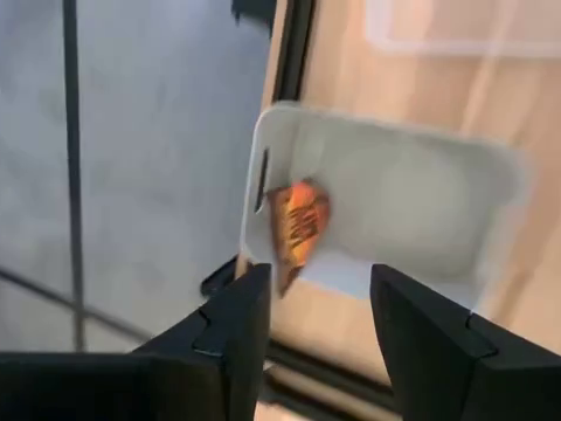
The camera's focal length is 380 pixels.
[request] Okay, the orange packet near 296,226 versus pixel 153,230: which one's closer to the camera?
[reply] the orange packet near 296,226
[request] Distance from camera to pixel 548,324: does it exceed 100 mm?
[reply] yes
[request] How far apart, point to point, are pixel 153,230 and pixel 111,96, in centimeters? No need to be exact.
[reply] about 54 cm
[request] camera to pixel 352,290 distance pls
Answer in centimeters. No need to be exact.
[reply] about 31 cm
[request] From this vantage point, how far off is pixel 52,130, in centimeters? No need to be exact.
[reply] about 162 cm
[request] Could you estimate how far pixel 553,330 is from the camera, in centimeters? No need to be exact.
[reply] about 33 cm
